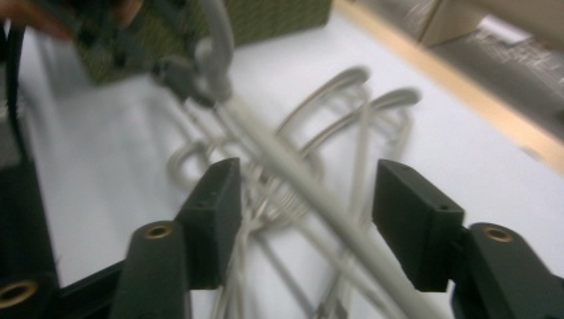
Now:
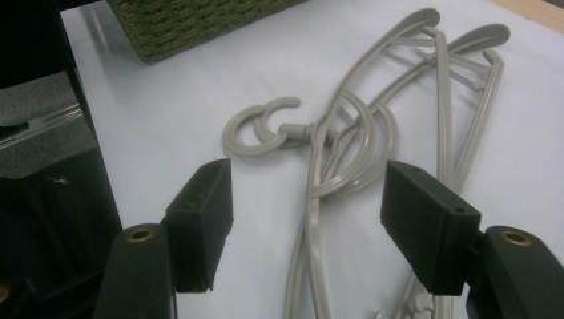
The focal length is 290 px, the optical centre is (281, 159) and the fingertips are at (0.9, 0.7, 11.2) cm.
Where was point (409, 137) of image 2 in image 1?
[332, 180]
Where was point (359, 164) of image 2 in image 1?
[288, 201]
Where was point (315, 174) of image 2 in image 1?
[248, 210]
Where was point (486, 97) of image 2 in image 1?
[397, 149]
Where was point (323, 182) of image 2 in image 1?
[255, 217]
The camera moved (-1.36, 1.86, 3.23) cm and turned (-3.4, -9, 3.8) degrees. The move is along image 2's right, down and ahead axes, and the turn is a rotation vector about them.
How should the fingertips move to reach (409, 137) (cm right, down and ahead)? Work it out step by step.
In image 1: (332, 180)
Lens distortion: small
With the camera's turn undone = (332, 180) rotated by (3.4, 9, -3.8) degrees = (381, 158)
Shift in x = 381 - 409 = -28 px
Pixels from centre = 381 - 281 = 100 px
Depth = (focal length * move right - pixels from centre * move ahead) / shift = (290 * (-1.36) - 100 * 3.23) / (-28) = (-394.4 - 323) / (-28) = -717.4 / (-28) = 25.6 cm
Right of the camera = (x - centre x) * depth / focal length = (409 - 281) * 25.6 / 290 = 11.3 cm
Down from the camera = (y - centre y) * depth / focal length = (137 - 159) * 25.6 / 290 = -1.9 cm
From the fingertips = (right, down, depth) - fingertips = (11.3, -1.9, 25.6) - (0.9, 0.7, 11.2) = (10.4, -2.6, 14.4) cm
Between the fingers? no
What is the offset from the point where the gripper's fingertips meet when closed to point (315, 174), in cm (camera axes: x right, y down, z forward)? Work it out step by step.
In image 1: (248, 210)
Lens distortion: small
With the camera's turn undone = (248, 210) rotated by (3.4, 9, -3.8) degrees = (297, 193)
Shift in y = 193 - 174 = 19 px
Pixels from centre = 193 - 159 = 34 px
Depth = (focal length * move down - pixels from centre * move ahead) / shift = (290 * 1.86 - 34 * 3.23) / 19 = (539.4 - 109.82) / 19 = 429.58 / 19 = 22.6 cm
Right of the camera = (x - centre x) * depth / focal length = (315 - 281) * 22.6 / 290 = 2.6 cm
Down from the camera = (y - centre y) * depth / focal length = (174 - 159) * 22.6 / 290 = 1.2 cm
From the fingertips = (right, down, depth) - fingertips = (2.6, 1.2, 22.6) - (0.9, 0.7, 11.2) = (1.7, 0.5, 11.4) cm
Between the fingers? no
